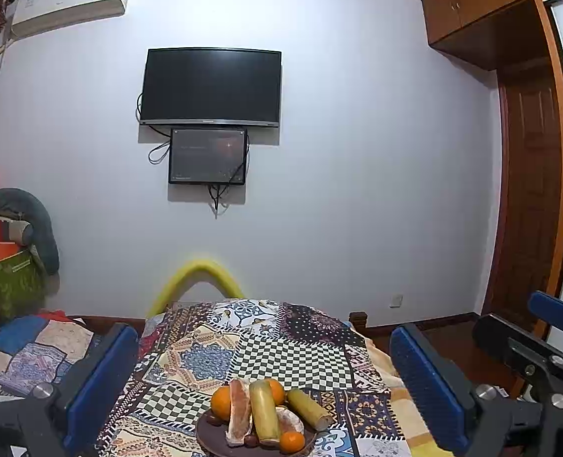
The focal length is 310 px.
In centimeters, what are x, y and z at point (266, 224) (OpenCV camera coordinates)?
(-8.2, -2.5, 166.8)

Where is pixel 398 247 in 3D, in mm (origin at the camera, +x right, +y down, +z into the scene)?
(748, 119, 1861)

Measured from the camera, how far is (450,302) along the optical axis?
2050mm

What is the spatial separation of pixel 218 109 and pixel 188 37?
1.685ft

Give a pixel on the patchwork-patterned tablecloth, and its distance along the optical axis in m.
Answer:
(290, 355), 0.689 m

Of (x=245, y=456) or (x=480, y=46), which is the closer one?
(x=245, y=456)

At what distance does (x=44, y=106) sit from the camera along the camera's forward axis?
1299 mm

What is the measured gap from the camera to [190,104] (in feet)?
4.663

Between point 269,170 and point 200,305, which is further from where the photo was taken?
point 269,170

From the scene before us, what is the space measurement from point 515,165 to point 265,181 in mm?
1815

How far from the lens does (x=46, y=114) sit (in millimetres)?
1313

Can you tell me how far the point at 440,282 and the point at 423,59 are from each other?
1578 millimetres

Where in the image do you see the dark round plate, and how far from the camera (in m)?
(215, 445), 0.364 m

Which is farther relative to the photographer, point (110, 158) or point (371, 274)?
point (371, 274)

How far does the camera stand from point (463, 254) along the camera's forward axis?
78.50 inches

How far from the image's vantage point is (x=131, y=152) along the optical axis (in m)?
1.466

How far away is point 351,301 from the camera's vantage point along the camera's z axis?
6.082ft

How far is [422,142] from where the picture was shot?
1.782 metres

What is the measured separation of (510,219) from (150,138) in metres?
2.436
